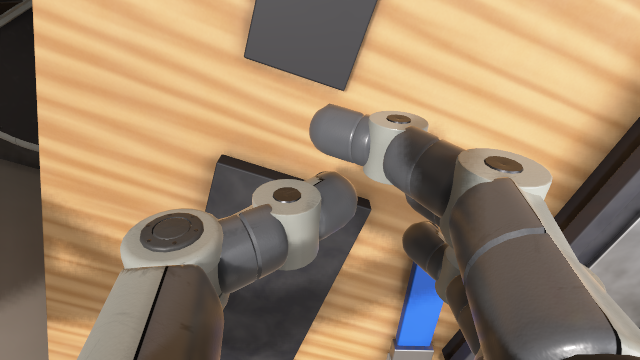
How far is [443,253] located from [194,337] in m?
0.115

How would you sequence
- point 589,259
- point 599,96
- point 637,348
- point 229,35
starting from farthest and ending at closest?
point 589,259 → point 599,96 → point 229,35 → point 637,348

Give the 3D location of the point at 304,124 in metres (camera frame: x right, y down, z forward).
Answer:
(-0.015, -0.053, 0.320)

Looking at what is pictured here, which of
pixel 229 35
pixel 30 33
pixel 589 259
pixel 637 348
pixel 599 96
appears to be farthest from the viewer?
pixel 30 33

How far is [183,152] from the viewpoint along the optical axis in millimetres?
334

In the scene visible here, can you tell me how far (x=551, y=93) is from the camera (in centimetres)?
30.7

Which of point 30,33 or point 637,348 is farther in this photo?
point 30,33

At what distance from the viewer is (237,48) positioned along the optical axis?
11.30 inches

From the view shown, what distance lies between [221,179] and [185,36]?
128 millimetres

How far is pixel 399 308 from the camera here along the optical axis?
44.3 cm

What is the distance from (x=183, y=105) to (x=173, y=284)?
261mm

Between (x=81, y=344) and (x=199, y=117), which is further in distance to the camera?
(x=81, y=344)

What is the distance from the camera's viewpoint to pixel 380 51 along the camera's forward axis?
289 mm

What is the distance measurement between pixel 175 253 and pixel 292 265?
46 mm

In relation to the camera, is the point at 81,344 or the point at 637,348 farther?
the point at 81,344

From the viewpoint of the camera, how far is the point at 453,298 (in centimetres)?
14.0

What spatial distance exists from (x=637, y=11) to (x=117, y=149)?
47.2 centimetres

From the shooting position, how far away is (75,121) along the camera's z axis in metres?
0.318

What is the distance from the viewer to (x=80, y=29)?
0.279 meters

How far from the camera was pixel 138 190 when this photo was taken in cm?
35.5

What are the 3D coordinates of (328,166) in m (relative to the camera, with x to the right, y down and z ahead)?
(0.009, -0.014, 0.342)

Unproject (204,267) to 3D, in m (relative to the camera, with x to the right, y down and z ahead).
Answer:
(-0.033, 0.025, 0.097)

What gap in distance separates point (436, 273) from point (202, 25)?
0.258 meters
